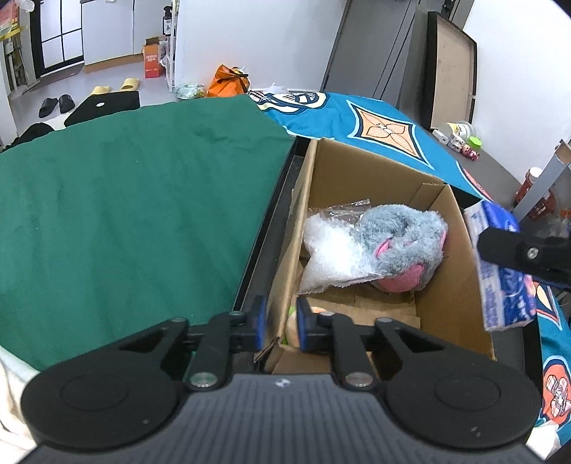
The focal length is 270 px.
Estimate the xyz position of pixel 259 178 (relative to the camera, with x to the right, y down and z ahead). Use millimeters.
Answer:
(-26, -72, 320)

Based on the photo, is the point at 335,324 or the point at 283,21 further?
the point at 283,21

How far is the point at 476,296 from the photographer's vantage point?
0.151 m

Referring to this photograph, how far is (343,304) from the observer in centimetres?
21.8

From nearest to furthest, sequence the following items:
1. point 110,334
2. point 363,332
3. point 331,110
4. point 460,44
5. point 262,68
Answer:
point 363,332 < point 110,334 < point 331,110 < point 460,44 < point 262,68

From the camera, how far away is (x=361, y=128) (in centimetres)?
46.2

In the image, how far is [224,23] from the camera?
0.964m

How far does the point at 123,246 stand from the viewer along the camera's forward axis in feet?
0.746

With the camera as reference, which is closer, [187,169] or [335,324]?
[335,324]

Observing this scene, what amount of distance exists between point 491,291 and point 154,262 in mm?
253

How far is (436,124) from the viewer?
0.638 m

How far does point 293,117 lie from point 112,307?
1.317 ft

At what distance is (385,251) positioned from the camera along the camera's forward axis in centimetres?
20.1

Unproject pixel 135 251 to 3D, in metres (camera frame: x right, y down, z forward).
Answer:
(-0.139, 0.013, 0.227)

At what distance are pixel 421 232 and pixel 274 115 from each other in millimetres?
338

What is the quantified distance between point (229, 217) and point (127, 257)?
0.369 ft

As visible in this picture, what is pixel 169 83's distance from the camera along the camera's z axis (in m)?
1.285

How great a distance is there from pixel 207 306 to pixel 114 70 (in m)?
2.291

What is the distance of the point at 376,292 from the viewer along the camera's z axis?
233 millimetres

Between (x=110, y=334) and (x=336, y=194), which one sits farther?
(x=336, y=194)

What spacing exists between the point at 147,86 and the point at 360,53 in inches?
50.12

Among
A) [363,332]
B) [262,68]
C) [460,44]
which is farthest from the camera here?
[262,68]

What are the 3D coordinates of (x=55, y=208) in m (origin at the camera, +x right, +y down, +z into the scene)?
(-0.274, -0.035, 0.235)
